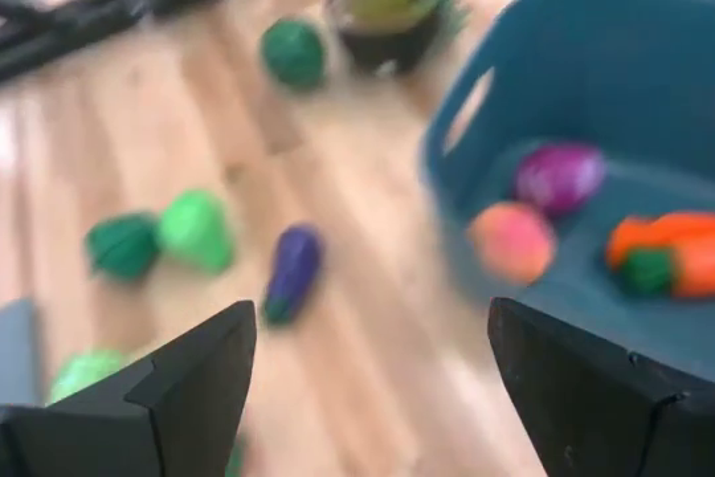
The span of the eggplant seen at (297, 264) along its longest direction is 71mm.
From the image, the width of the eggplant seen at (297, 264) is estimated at 29mm.
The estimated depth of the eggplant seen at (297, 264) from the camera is 293mm.
